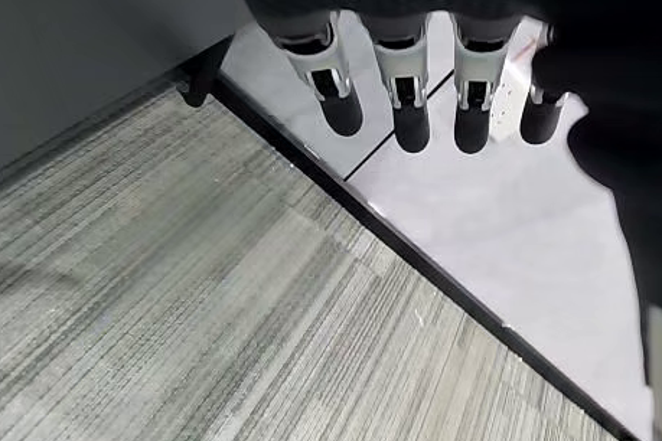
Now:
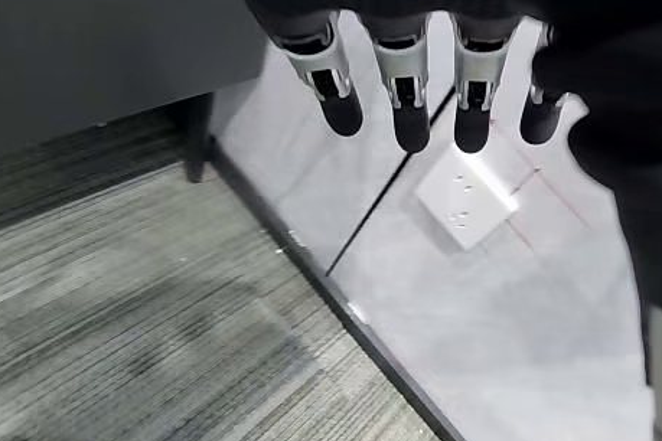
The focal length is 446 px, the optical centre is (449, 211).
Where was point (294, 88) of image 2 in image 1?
hidden
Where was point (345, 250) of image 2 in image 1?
[370, 156]
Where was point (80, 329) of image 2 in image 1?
[155, 250]
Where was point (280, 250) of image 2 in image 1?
[292, 164]
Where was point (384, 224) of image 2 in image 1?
hidden
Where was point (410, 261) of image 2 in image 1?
[441, 158]
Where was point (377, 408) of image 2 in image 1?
[402, 281]
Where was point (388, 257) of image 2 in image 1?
[418, 157]
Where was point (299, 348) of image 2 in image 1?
[335, 244]
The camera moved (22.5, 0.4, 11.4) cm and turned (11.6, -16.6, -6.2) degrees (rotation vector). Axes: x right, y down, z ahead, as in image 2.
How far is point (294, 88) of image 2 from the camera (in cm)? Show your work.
Match in image 1: hidden, so can't triangulate
Depth ≈ 50.8 cm
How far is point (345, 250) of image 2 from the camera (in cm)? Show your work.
Match in image 1: (370, 156)
Lens distortion: small
With the camera's turn undone = (370, 156) rotated by (-11.6, 16.6, 6.2) degrees = (502, 246)
Disparity in x = 502 − 345 = 157 px
Pixels from centre = 502 − 449 = 53 px
Depth = (focal length × move right − pixels from centre × move ahead) ÷ disparity = (446 × 22.5 − 53 × 11.4) ÷ 157 = (10035 − 604.2) ÷ 157 = 9430.8 ÷ 157 = 60.1 cm
